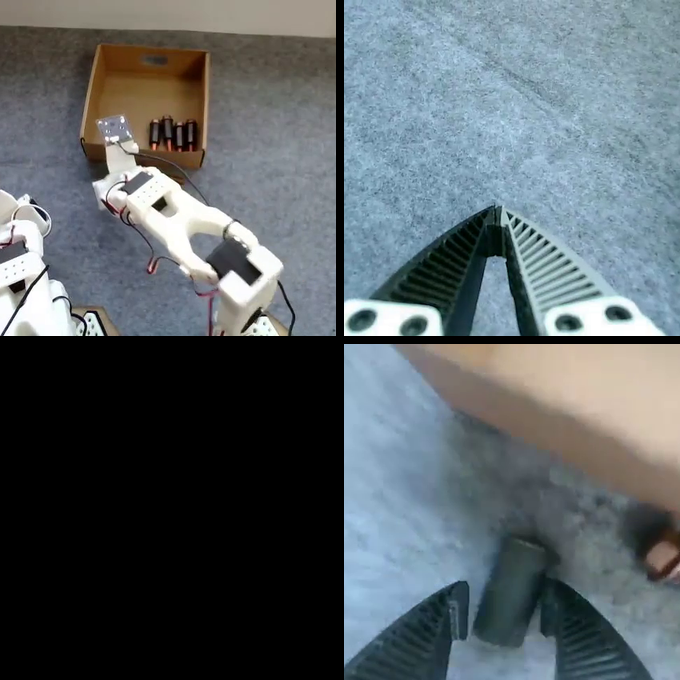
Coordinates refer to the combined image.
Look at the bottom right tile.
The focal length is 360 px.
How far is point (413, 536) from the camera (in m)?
0.142
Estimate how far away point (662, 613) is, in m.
0.123
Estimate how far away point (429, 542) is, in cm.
14.1
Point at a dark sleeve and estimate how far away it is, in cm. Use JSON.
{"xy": [513, 570], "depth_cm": 12.5}
